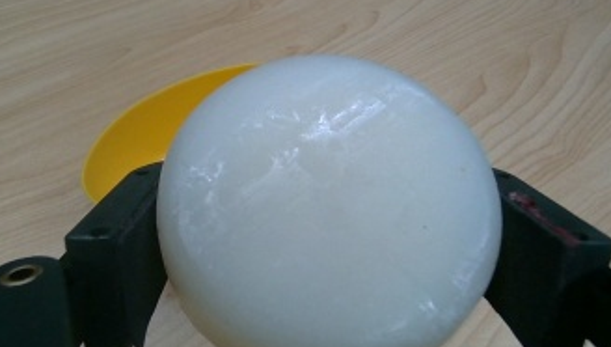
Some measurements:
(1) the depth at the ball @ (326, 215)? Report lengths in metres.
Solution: 0.068 metres
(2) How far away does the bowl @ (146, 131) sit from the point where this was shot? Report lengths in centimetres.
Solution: 19.0 centimetres
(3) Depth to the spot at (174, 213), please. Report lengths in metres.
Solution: 0.070 metres
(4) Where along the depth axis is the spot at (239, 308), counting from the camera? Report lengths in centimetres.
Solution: 6.5 centimetres
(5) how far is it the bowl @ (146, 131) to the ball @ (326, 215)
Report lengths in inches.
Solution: 5.8 inches
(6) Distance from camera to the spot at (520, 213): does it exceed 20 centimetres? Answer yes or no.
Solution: no
